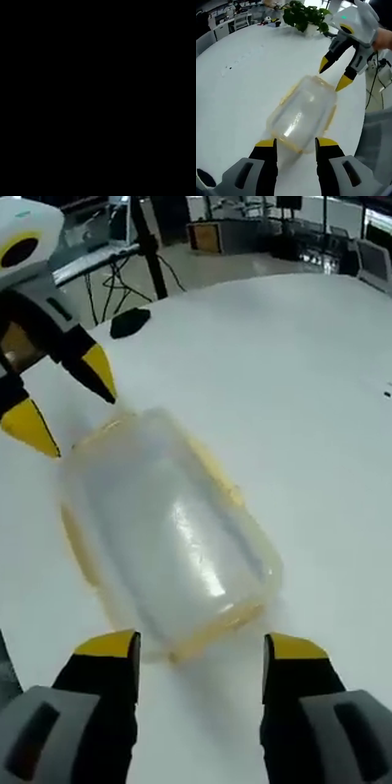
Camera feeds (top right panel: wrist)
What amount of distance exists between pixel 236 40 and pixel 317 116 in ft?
2.306

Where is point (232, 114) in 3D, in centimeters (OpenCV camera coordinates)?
(-18.1, 4.9, 20.7)

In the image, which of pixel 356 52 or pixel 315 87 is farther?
pixel 315 87

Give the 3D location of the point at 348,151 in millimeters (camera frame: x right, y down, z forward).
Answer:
(178, 175, 201)

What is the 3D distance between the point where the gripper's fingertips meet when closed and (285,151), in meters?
0.107

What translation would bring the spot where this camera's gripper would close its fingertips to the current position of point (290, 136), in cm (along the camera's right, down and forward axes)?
(-1.2, 4.8, 8.6)

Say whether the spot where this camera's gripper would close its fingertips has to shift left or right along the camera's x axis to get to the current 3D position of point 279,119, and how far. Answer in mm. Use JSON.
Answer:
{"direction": "left", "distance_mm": 42}

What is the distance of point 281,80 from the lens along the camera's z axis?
0.290 meters

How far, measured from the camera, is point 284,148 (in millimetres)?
192

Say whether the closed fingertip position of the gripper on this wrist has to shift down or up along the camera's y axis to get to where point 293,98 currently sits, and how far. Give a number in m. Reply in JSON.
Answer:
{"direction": "up", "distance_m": 0.051}

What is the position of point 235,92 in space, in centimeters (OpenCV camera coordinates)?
(-19.4, -2.0, 24.3)

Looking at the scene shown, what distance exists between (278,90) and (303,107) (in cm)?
9.4

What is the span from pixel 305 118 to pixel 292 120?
0.038 m

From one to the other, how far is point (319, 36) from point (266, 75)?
0.629 metres

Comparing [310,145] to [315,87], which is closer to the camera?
[310,145]

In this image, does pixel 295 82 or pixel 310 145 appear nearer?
pixel 310 145

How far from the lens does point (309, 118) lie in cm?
24.1

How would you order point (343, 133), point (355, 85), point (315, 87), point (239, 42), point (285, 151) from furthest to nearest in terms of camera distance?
point (239, 42)
point (355, 85)
point (315, 87)
point (343, 133)
point (285, 151)

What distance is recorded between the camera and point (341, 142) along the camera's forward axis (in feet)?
0.706

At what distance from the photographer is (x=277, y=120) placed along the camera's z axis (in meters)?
0.226

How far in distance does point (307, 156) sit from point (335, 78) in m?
0.321

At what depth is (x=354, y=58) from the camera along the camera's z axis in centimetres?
13.0

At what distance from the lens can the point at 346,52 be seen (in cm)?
54.1

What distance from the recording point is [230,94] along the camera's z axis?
0.234m

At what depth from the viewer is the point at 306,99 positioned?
269 mm

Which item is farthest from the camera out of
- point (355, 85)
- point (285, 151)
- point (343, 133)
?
point (355, 85)

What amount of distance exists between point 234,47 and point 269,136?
52.0 cm
